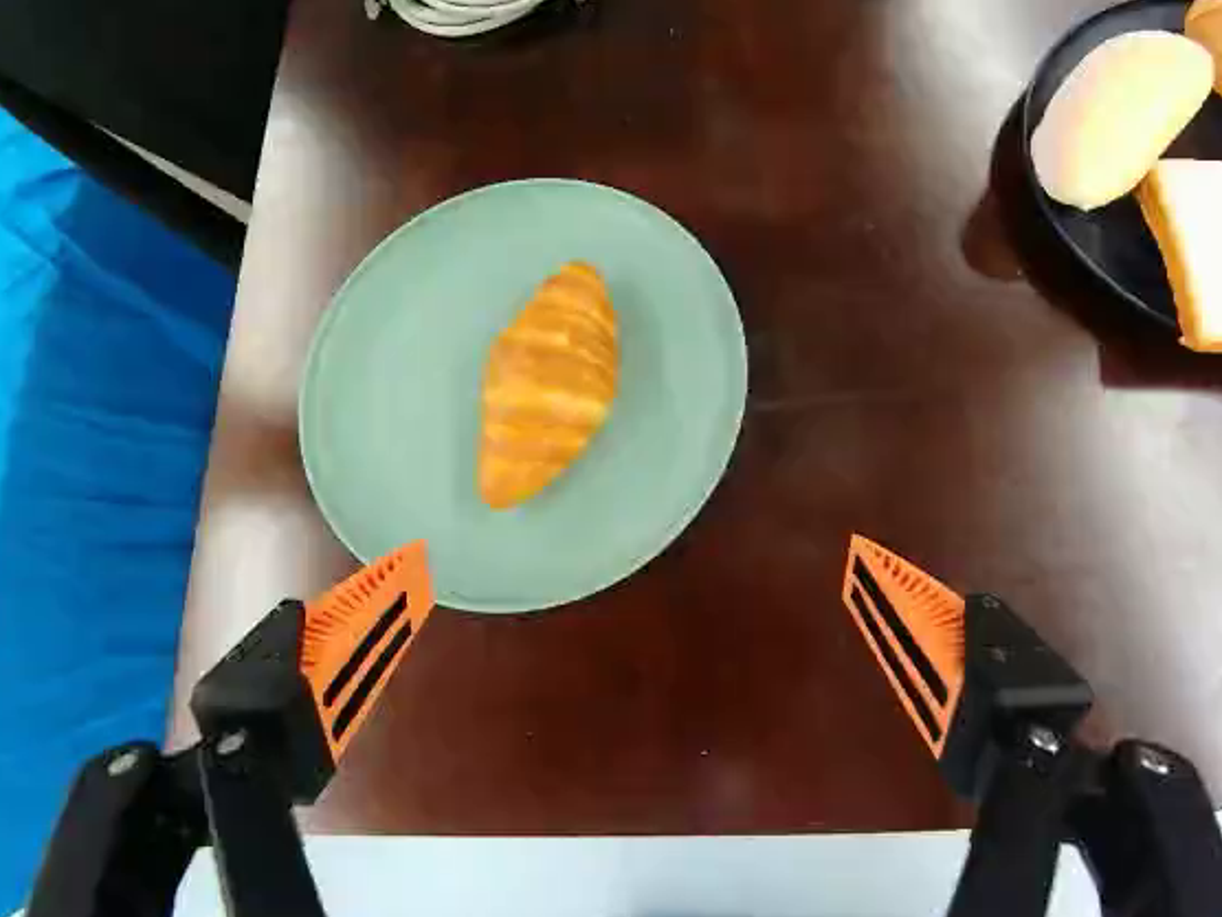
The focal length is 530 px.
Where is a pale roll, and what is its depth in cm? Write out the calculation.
Pixel: (1117, 117)
Opposite edges: (1051, 194), (1179, 35)
Size in pixels = sqrt((1179 - 1051)**2 + (194 - 35)**2) = 204 px
True size ~ 10.1 cm
Distance from the camera = focal length * true size / size in pixels = 530 * 10.1 / 204 = 26.2 cm
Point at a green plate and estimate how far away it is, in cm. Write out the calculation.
Pixel: (376, 403)
Opposite edges: (300, 395), (746, 395)
Size in pixels = 746 - 300 = 446 px
True size ~ 25.7 cm
Distance from the camera = focal length * true size / size in pixels = 530 * 25.7 / 446 = 30.5 cm
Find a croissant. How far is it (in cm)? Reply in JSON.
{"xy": [550, 385], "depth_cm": 26.1}
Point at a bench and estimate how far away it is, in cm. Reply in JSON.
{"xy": [792, 713], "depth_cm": 24.9}
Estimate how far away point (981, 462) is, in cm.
26.9
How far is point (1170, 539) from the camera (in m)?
0.25
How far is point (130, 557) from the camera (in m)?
0.71
